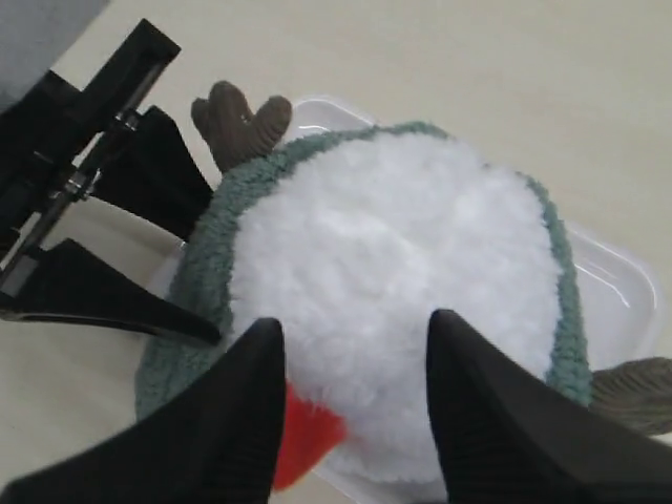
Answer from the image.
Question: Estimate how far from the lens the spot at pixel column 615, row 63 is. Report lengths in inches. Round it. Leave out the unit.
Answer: 14

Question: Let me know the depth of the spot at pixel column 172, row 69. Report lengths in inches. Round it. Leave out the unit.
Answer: 14

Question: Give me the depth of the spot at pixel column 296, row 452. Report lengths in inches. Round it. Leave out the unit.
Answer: 6

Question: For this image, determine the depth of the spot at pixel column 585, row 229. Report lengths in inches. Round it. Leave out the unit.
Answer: 12

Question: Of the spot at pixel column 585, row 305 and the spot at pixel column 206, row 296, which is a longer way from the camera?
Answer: spot at pixel column 585, row 305

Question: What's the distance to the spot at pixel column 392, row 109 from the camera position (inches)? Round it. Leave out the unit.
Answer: 14

